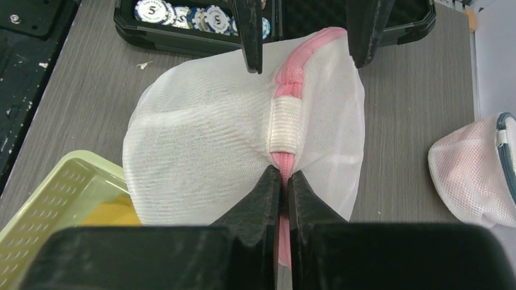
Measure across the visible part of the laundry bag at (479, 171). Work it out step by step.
True size ≈ 16.4 cm
Opposite edges: (468, 125), (493, 225)
Size in pixels = √((493 − 468)² + (225 − 125)²) = 103 px
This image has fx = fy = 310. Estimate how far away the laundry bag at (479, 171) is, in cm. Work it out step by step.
Depth = focal length × true size ÷ size in pixels = 310 × 16.4 ÷ 103 = 49.4 cm
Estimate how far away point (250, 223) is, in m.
0.082
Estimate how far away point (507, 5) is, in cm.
62.7
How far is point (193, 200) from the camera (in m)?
0.181
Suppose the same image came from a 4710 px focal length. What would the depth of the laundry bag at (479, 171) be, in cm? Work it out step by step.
Depth = focal length × true size ÷ size in pixels = 4710 × 16.4 ÷ 103 = 749.9 cm
